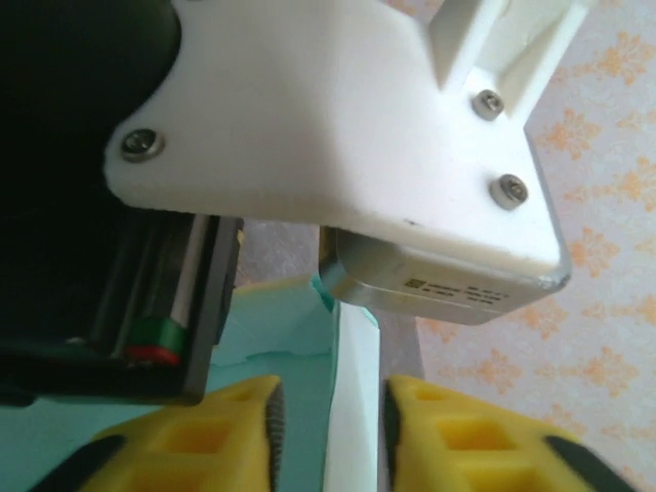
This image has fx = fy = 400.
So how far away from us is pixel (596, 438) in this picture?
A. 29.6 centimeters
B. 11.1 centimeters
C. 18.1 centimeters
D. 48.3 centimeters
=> D.
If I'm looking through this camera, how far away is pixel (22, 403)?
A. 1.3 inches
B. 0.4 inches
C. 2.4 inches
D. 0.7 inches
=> C.
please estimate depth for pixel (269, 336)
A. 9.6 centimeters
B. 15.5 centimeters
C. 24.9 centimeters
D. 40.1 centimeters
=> B.
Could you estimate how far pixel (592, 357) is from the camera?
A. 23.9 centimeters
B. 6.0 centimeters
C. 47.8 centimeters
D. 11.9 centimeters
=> C.
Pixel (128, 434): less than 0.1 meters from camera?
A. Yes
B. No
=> A.
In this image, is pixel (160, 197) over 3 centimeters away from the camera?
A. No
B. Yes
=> B.
